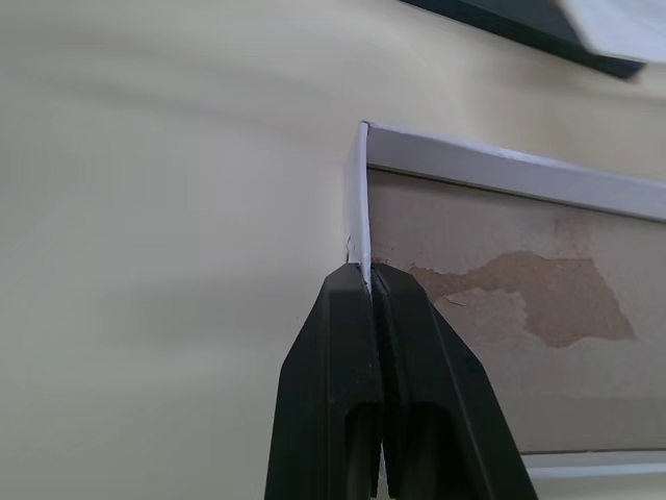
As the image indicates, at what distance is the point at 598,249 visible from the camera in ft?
0.488

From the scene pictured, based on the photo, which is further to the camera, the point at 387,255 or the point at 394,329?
the point at 387,255

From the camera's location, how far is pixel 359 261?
96 mm

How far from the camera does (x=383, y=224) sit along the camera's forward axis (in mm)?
118

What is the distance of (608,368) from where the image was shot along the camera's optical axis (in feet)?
0.422

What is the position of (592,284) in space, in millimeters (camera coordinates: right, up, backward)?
(92, -12, -142)

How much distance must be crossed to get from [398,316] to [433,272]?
0.053 m

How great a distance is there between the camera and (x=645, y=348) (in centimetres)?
13.7

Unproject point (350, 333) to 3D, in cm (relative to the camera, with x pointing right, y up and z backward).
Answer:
(0.4, -1.4, -6.8)

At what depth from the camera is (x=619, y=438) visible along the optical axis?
11.8 cm

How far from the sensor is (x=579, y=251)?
14.5 cm

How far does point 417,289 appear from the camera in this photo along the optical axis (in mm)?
76

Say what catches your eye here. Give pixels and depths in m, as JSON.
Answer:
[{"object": "white box", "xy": [501, 311], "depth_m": 0.123}]

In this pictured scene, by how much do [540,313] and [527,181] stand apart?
0.045 m

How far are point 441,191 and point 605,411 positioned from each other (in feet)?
0.269

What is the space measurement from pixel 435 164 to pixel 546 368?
2.73 inches

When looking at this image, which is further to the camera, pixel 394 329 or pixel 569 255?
pixel 569 255
